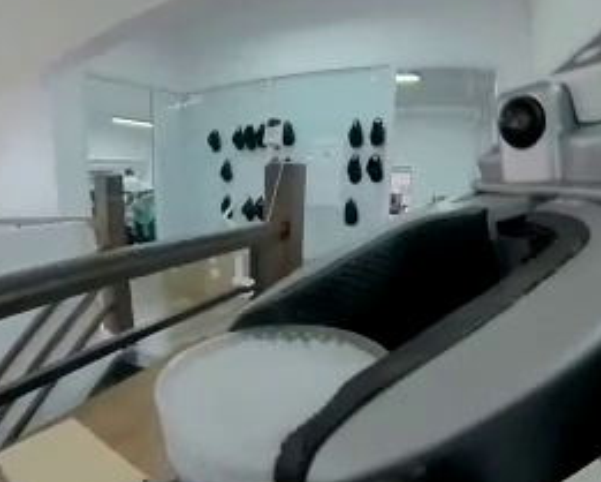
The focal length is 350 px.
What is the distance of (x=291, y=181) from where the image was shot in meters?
1.546

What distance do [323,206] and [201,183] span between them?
1.561 m

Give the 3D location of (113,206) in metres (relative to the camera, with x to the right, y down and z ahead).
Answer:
(-1.224, -0.262, 2.163)

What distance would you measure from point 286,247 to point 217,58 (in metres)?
3.215

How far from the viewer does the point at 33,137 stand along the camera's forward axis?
108.52 inches

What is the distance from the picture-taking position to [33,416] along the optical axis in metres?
1.572

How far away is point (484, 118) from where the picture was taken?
20.089 ft

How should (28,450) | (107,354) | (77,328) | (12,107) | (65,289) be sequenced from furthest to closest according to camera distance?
(12,107)
(77,328)
(107,354)
(65,289)
(28,450)

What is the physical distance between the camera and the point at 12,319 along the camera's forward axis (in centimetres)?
161.3

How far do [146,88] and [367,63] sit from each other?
2368mm

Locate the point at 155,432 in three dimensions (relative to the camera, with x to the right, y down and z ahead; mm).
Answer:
(-272, 349, 551)

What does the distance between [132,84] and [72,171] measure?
1.241m

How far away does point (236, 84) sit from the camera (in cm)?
383.8

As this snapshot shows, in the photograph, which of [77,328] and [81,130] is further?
[81,130]

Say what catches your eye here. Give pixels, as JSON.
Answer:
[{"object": "tub", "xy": [233, 416]}]

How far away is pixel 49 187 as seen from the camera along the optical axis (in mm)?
2773

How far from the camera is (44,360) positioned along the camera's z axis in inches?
68.27

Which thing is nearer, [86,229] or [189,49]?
[86,229]
